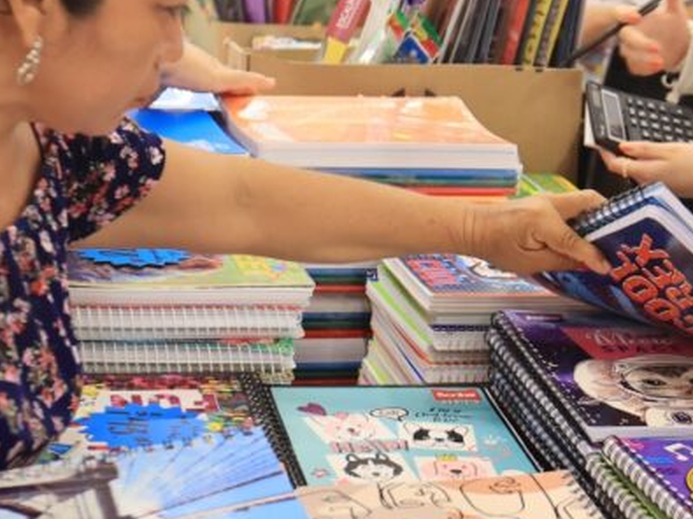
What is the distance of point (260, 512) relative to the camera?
1165 millimetres

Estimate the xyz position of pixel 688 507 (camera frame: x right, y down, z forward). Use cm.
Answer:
(29, 21, 120)

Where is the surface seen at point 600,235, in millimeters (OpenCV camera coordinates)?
(276, -26, 1548)

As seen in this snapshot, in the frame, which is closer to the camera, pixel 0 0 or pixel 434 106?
pixel 0 0

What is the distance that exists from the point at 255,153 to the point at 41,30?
2.41 ft

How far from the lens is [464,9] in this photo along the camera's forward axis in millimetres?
2353

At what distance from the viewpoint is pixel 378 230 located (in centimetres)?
170

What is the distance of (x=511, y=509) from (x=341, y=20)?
4.78 ft

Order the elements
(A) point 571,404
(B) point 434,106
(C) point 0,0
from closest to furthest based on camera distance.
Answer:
(C) point 0,0 < (A) point 571,404 < (B) point 434,106

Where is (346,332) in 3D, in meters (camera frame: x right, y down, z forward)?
(0.00, 0.10, 1.94)

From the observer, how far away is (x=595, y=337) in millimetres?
1632

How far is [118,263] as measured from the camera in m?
1.69

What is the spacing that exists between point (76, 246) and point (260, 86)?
0.66 metres

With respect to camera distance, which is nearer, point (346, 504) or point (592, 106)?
point (346, 504)

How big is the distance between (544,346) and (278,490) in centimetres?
47

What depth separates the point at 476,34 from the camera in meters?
2.36

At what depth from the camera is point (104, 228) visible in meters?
1.60

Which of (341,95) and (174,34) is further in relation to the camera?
(341,95)

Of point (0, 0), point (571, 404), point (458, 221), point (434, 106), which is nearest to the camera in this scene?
point (0, 0)

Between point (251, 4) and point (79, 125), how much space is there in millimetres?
1692

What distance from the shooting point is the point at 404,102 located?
7.09ft

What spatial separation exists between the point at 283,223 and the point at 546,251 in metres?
0.31

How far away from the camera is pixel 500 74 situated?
228 centimetres
